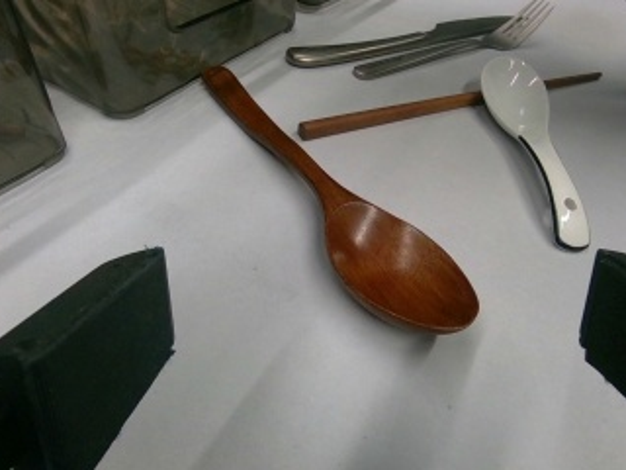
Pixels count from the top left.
the spoon near (355, 220) to the spot at pixel (208, 65) straight line ... 132 millimeters
the spot at pixel (376, 324) to the spot at pixel (206, 192) straight line ... 89 millimeters
the spot at pixel (177, 437) to the spot at pixel (261, 224) straight line ... 82 millimeters
the spot at pixel (233, 220) to the spot at pixel (409, 396) straight line ... 94 millimeters
depth to the spoon near (355, 220) ... 162 millimeters
distance from camera to the spot at pixel (208, 65) ... 232 millimeters
farthest of the spot at pixel (177, 437) and the spot at pixel (206, 192) ... the spot at pixel (206, 192)
the spot at pixel (233, 220) distance to camera ... 173 millimeters
